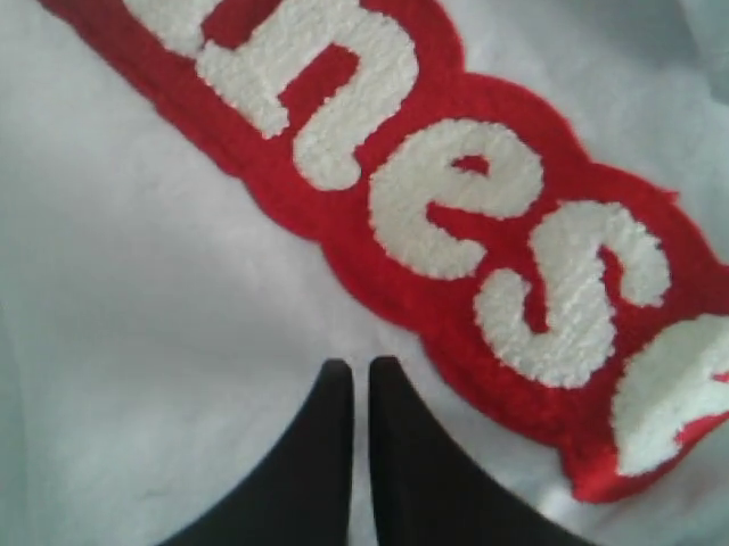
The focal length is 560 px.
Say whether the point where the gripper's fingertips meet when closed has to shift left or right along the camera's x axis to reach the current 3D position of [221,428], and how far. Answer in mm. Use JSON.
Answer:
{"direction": "left", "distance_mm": 37}

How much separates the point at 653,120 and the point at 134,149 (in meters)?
0.136

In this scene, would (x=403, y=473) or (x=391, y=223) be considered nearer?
(x=403, y=473)

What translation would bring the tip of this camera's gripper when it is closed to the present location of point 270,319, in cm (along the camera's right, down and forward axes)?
(-2.4, -1.3, 2.9)

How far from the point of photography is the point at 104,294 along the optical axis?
0.482 ft

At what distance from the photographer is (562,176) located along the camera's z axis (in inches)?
5.91

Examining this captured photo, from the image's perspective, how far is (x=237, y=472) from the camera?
0.148 meters

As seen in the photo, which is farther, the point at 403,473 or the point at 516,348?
the point at 516,348

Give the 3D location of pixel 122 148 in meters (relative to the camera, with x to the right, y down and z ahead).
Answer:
(-0.062, -0.026, 0.147)

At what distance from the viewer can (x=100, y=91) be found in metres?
0.146

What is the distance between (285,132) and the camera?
14.8 cm

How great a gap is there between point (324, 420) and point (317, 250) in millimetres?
65

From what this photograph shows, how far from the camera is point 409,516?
0.065 meters

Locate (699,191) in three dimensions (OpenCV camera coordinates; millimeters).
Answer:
(89, -15, 150)

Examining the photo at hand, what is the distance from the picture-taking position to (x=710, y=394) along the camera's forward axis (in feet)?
0.490

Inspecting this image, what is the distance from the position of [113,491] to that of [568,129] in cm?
15.2

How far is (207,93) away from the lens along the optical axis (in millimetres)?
147

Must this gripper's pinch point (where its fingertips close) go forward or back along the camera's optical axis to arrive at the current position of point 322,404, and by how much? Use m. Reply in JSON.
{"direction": "back", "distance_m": 0.025}

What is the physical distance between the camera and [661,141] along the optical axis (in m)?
0.149

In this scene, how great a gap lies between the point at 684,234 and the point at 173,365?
139 mm

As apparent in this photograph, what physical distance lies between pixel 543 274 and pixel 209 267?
0.291ft

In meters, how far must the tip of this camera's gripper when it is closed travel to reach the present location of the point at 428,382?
0.035

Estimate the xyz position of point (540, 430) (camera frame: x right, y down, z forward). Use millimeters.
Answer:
(47, 49, 151)

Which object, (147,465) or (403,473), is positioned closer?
(403,473)

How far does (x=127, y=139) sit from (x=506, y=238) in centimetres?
10.3
